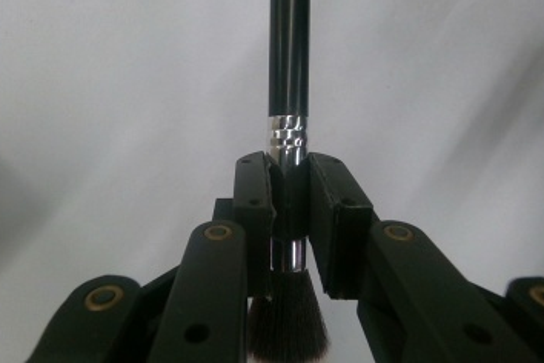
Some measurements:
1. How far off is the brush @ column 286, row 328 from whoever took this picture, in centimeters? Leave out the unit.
8.3
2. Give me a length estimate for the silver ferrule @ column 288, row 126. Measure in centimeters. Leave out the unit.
1.4
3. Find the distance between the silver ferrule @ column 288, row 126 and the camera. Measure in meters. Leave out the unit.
0.086
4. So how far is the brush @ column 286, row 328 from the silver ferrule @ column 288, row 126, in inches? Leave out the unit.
2.0
